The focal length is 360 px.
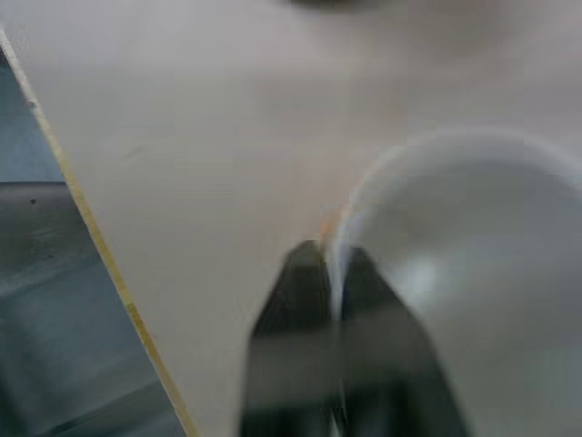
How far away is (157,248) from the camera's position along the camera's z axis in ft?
0.481

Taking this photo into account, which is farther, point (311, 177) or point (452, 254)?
point (311, 177)

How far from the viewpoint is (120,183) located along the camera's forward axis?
145 mm

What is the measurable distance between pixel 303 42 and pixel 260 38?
0.060 ft

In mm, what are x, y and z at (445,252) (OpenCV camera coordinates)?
(55, 12, 123)

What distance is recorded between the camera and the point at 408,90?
0.522ft

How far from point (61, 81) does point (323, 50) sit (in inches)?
4.26

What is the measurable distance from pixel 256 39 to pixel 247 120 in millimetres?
35

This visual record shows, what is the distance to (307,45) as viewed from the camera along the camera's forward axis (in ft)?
0.506

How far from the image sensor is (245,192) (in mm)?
151

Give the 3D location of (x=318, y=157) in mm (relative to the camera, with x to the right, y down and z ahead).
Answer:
(14, -26, 154)

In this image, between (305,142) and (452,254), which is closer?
(452,254)

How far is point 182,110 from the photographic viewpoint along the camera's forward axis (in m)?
0.148

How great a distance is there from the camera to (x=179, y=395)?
0.143 m

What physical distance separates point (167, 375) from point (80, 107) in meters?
0.113

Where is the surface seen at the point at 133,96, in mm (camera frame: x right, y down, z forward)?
(-63, -50, 146)

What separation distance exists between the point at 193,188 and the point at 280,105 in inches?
2.02

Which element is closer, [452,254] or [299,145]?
[452,254]

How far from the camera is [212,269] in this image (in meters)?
0.148

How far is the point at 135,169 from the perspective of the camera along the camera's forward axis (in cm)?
14.6

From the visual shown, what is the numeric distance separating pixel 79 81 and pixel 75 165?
0.111ft
